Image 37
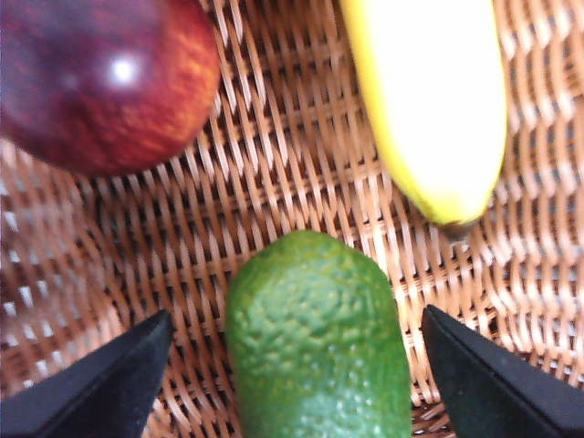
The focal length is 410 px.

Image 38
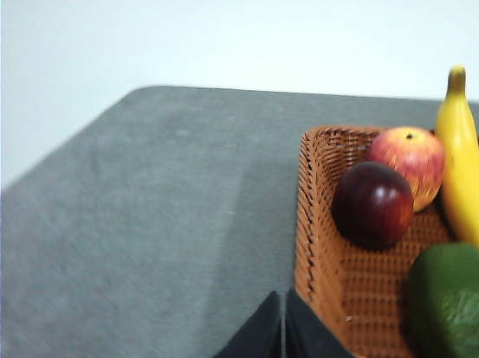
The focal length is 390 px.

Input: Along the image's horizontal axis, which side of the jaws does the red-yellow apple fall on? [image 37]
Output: left
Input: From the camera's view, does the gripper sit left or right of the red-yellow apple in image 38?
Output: left
